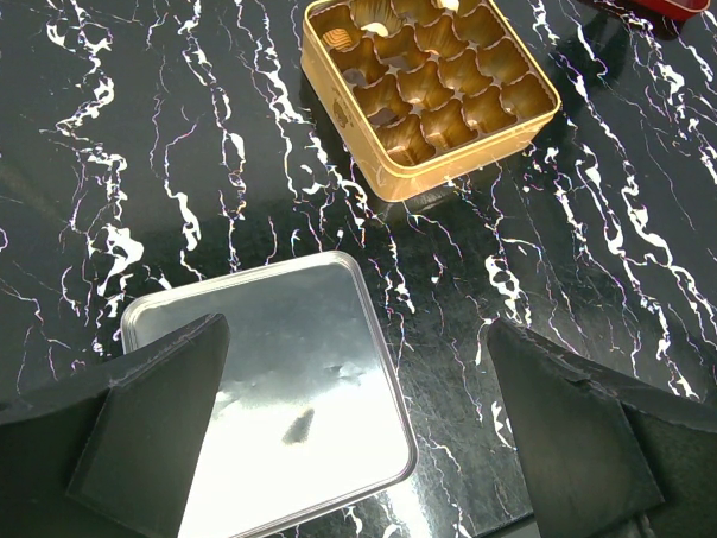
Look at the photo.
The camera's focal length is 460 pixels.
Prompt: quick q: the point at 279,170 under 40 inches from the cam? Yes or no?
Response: Yes.

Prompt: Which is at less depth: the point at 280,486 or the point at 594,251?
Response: The point at 280,486.

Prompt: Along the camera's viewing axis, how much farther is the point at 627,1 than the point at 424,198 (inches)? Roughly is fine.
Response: 5 inches.

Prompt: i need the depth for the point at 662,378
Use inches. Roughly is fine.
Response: 16 inches.

